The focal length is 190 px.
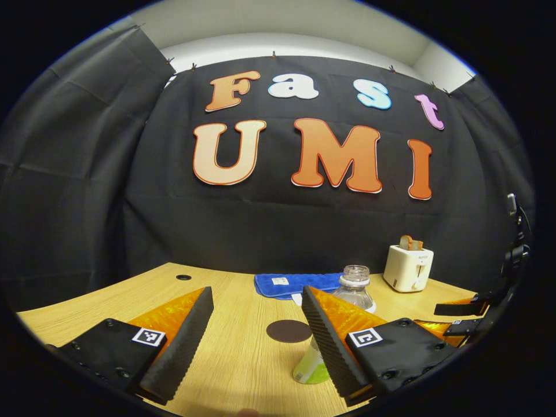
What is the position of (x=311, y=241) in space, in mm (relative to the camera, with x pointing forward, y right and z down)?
(637, 121, 132)

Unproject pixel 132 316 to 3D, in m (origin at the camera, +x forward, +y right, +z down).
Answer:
(0.233, -0.299, 0.264)

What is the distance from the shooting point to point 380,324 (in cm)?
7.6

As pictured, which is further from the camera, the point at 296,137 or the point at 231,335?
the point at 296,137

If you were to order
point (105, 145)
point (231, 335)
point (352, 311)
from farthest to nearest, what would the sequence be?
point (105, 145)
point (231, 335)
point (352, 311)

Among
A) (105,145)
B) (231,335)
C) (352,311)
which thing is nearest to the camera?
(352,311)

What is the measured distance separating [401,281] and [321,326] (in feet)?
1.88

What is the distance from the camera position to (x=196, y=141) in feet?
2.25

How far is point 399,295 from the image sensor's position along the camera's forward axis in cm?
45.9

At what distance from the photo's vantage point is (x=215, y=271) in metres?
0.64

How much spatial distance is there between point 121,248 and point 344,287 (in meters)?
0.91

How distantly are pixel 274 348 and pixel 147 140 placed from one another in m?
1.01

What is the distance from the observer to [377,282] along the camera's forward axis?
0.58 meters

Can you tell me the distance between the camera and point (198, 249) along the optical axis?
655 millimetres

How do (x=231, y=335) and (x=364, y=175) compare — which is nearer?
(x=231, y=335)

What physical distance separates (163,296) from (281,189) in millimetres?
539

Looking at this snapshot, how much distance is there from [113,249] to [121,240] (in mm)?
74

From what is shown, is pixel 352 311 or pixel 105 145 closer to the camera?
pixel 352 311

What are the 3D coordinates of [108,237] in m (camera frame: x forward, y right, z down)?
(0.532, -0.713, 0.139)

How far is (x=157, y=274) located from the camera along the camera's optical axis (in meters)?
0.51

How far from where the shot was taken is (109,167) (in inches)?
20.63

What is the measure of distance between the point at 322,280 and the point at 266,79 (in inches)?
40.94

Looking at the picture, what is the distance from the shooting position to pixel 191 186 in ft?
2.19
